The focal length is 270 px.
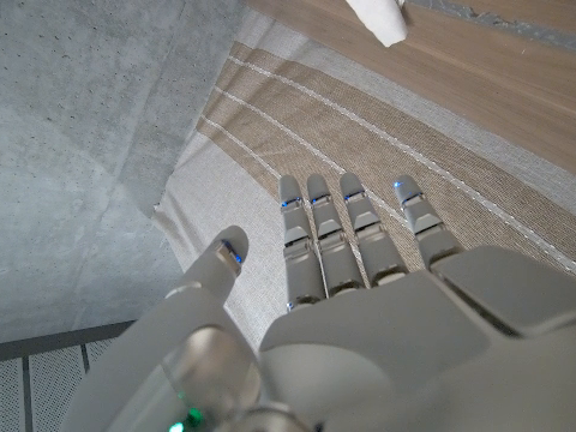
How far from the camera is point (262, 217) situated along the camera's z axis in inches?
29.80

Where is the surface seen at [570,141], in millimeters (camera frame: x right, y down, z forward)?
(339, -83, 313)

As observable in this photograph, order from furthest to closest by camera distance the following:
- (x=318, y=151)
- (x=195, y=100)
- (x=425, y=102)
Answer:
(x=195, y=100) → (x=318, y=151) → (x=425, y=102)

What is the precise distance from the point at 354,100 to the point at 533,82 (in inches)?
14.88

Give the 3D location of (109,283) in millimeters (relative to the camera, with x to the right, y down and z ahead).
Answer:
(-836, 295, 1272)

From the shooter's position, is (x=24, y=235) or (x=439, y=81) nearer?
(x=439, y=81)

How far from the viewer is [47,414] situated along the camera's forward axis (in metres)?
1.040

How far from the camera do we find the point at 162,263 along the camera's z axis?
138.9cm

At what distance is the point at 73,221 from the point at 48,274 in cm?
25.1

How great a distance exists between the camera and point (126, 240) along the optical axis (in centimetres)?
119.1

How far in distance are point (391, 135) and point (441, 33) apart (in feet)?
0.816

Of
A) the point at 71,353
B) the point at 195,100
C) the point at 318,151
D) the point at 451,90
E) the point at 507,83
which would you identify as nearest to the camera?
the point at 507,83

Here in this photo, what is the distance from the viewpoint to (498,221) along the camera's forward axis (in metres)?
0.422

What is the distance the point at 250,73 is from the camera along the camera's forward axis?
87.5 cm

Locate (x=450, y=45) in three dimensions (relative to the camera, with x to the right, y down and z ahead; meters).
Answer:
(0.192, -0.185, 0.315)

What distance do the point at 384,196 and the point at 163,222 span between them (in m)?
0.911

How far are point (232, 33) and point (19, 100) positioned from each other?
642mm

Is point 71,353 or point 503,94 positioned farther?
point 71,353

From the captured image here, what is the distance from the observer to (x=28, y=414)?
101.5 cm

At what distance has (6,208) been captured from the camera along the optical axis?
873 millimetres

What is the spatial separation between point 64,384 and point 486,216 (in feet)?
5.228

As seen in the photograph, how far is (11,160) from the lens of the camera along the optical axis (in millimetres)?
811

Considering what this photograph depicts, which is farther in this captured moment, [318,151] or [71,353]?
[71,353]
